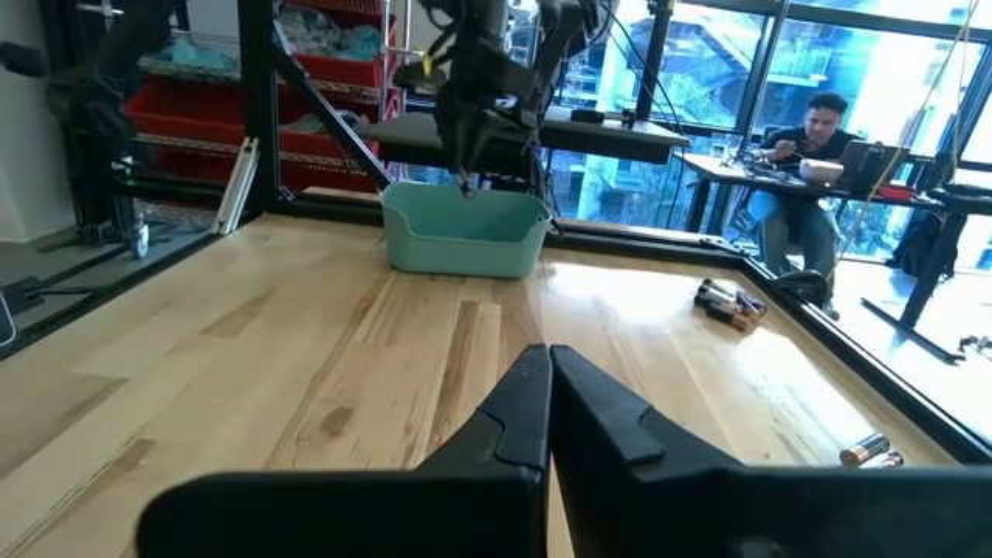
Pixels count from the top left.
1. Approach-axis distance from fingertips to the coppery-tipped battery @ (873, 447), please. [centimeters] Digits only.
20.9
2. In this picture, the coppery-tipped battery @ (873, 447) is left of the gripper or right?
right
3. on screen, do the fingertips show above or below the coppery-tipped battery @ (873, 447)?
above
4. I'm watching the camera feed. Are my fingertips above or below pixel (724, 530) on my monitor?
above
